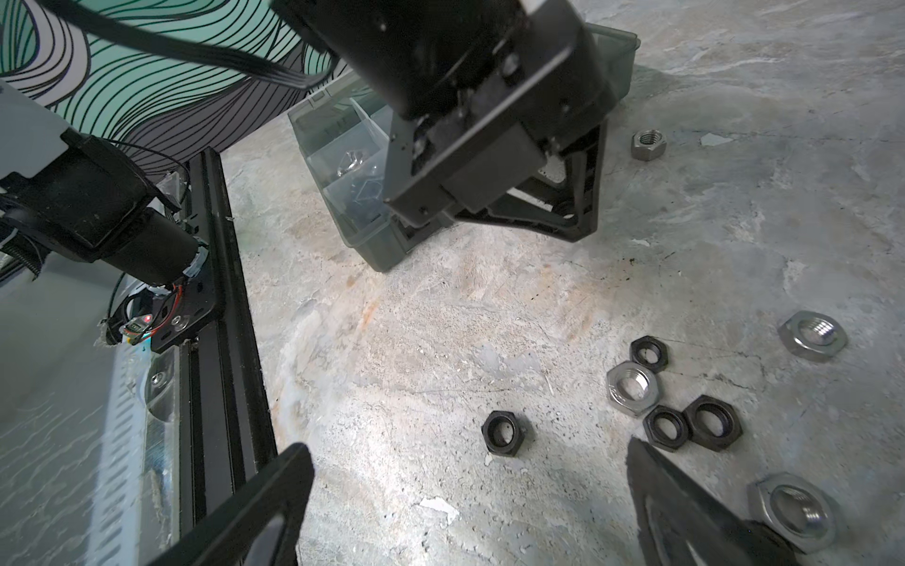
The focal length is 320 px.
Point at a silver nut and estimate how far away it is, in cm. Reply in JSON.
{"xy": [812, 335], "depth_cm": 16.3}
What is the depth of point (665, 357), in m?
0.174
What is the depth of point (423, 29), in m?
0.079
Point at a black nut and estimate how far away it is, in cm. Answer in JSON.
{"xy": [705, 403], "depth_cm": 15.7}
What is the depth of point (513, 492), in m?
0.169
